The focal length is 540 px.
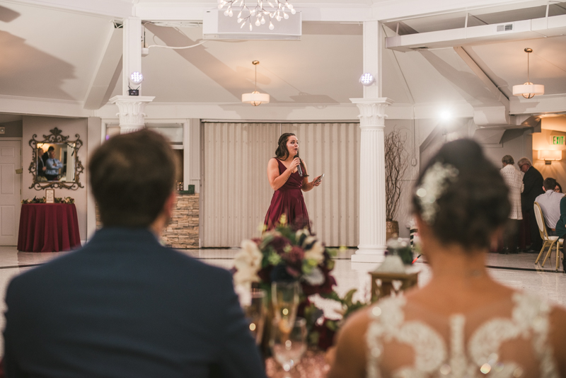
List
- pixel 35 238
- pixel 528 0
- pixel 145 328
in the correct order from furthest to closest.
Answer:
pixel 35 238
pixel 528 0
pixel 145 328

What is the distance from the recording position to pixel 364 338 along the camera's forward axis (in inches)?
39.4

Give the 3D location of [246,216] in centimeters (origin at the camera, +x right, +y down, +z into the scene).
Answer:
(-68, 52, 1003)

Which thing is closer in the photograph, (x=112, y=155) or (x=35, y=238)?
(x=112, y=155)

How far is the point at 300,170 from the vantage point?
5395 millimetres

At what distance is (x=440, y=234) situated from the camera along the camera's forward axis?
103 centimetres

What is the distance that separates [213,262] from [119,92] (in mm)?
4052

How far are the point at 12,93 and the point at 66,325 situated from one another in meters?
9.52

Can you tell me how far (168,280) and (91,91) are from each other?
9.28 meters

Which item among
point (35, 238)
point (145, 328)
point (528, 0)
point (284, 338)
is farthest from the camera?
point (35, 238)

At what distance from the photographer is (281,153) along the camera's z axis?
5.55 m

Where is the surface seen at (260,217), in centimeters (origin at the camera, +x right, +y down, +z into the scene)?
(-42, 54, 1009)

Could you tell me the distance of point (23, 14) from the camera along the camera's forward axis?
290 inches

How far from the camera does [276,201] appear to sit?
5492 mm

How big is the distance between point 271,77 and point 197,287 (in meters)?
8.57

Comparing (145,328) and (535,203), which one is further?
(535,203)

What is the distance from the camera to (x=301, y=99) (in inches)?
392

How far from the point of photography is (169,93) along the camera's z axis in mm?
9734

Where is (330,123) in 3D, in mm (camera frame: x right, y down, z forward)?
(897, -1229, 10148)

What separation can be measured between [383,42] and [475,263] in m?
7.99

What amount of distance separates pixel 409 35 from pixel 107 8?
4087 mm

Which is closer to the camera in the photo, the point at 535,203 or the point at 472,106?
the point at 535,203

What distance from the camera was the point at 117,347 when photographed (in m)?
1.01
